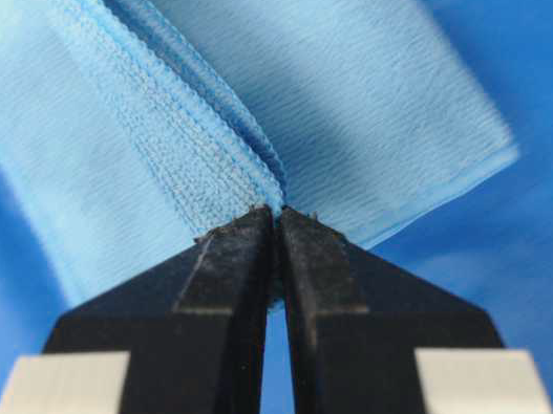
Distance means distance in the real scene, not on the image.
[request] Estimate the distance that separates pixel (x=40, y=71) and pixel (x=540, y=304). Tell me briefly.
[reply] The distance separating pixel (x=40, y=71) and pixel (x=540, y=304) is roughly 6.8 inches.
[request] Estimate the distance that separates pixel (x=18, y=160) and pixel (x=543, y=352). Tell me briefly.
[reply] The distance separating pixel (x=18, y=160) and pixel (x=543, y=352) is roughly 6.9 inches.
[request] Estimate the distance that separates pixel (x=496, y=191) and pixel (x=94, y=197). Tell me briefly.
[reply] The distance separating pixel (x=496, y=191) and pixel (x=94, y=197) is roughly 4.9 inches.
[request] What's the distance from my viewpoint to pixel (x=475, y=65)? Answer in a sentence.
[reply] The estimated depth of pixel (x=475, y=65) from the camera is 8.2 inches.
[request] Tell me how far into the scene pixel (x=94, y=197) sits, measured from the camera. Tell me briefly.
[reply] The depth of pixel (x=94, y=197) is 8.3 inches.
